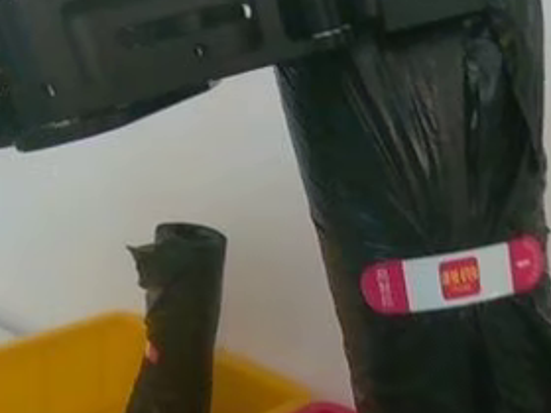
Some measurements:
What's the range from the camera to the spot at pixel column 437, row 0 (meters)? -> 0.124
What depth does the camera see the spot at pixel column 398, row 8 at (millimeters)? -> 124
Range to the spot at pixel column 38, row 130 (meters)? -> 0.126
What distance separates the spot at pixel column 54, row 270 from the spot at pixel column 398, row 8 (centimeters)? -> 55.4
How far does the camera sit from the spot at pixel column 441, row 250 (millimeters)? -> 134
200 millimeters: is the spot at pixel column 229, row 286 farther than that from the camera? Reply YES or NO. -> YES
